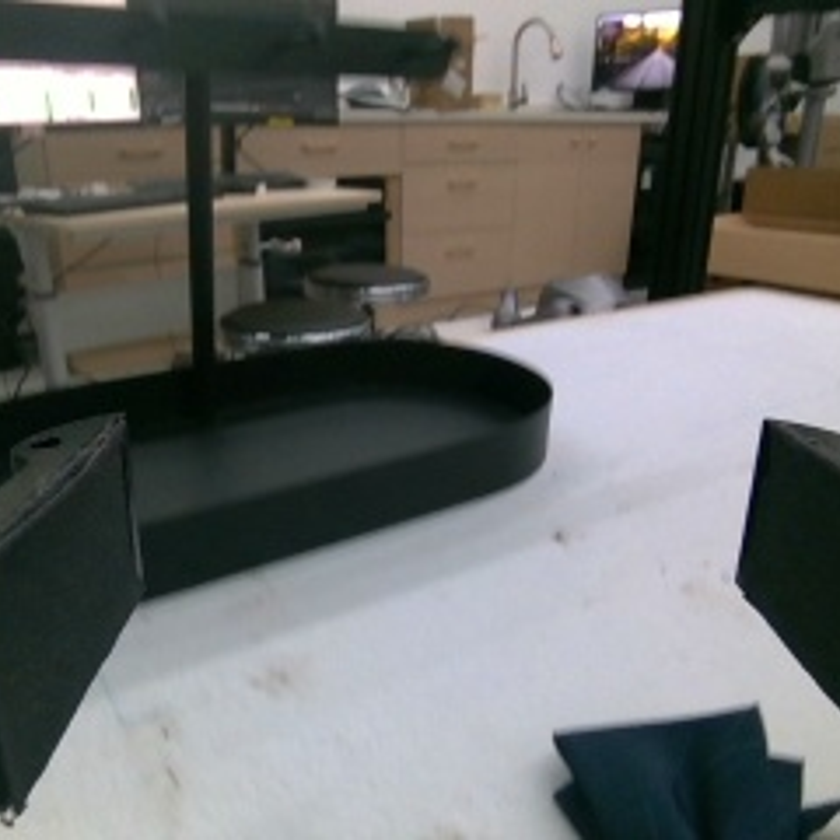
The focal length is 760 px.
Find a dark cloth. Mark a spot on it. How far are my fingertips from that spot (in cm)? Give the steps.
Where the fingertips would meet: at (429, 470), depth: about 11.4 cm
Dark cloth: at (673, 771), depth: about 17.1 cm
Forward = object depth - fingertip depth = 17.1 - 11.4 = 5.7 cm
Right of the fingertips: about 6.0 cm
Down from the fingertips: about 7.2 cm
Straight-line distance = sqrt(forward^2 + right^2 + down^2) = sqrt(5.7^2 + 6.0^2 + 7.2^2) = 11.0 cm
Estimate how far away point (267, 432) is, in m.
0.393
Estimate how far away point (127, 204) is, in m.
1.502
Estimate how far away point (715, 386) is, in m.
0.462
